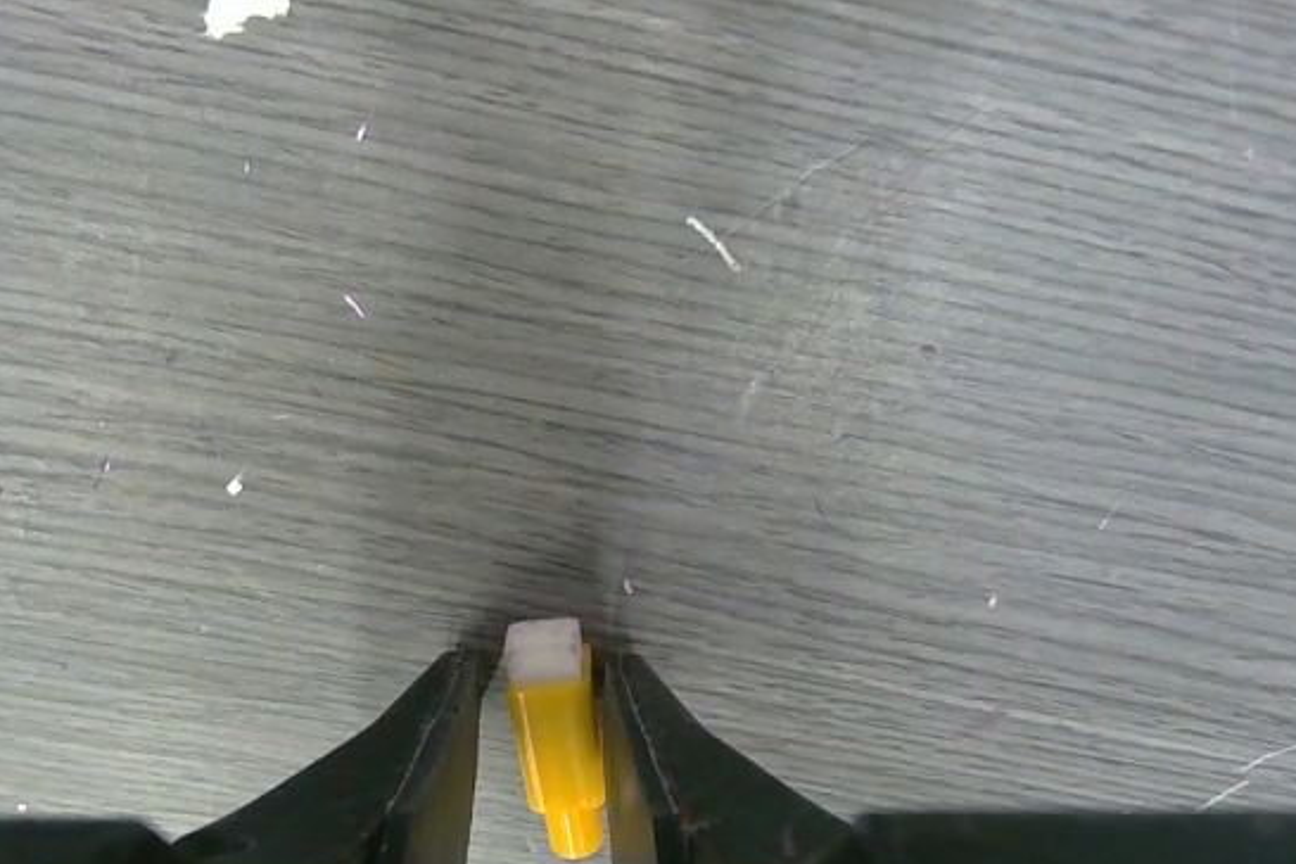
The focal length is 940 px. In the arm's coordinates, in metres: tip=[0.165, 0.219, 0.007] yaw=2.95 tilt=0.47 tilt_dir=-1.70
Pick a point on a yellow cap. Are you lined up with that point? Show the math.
Yellow cap: at (551, 715)
Spot straight below the gripper: (538, 670)
Error right in the image ≈ 0.002 m
Error up in the image ≈ -0.002 m
Image right, in the arm's axes = (cos(yaw), sin(yaw)) = (cos(2.95), sin(2.95)) = (-0.982, 0.190)
Image up, in the arm's axes = (-sin(yaw), cos(yaw)) = (-0.190, -0.982)
Move = error right · image right + error up · image up = 0.002 · (-0.982, 0.190) + (-0.002) · (-0.190, -0.982) = (-0.002, 0.002) m
Goal = tip + move = (0.165, 0.219) + (-0.002, 0.002) = (0.163, 0.221) m
Length of the move = √((-0.002)² + 0.002²) = 0.003 m
Lined up (within 0.02 m)? 0.003 < 0.02, so yes
